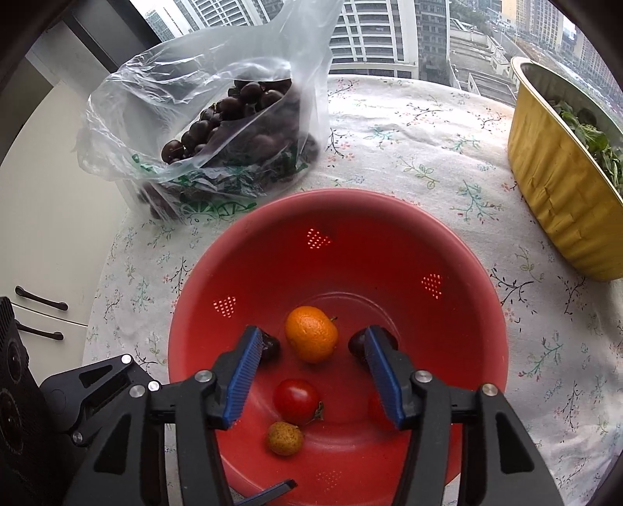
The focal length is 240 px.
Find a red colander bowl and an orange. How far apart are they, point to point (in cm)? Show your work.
Red colander bowl: at (389, 234), depth ≈ 13.2 cm
Orange: at (312, 334), depth ≈ 14.1 cm
Difference across the image ≈ 7.5 cm
Depth difference = 14.1 − 13.2 = 0.9 cm
Distance = √(difference across the image² + depth difference²) = √(7.5² + 0.9²) = 7.6 cm
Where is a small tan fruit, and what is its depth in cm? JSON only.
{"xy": [285, 439], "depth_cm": 12.1}
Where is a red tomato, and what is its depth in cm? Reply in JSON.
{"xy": [296, 401], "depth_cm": 13.2}
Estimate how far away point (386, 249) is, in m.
0.140
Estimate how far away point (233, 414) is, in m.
0.067
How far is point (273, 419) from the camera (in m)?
0.149
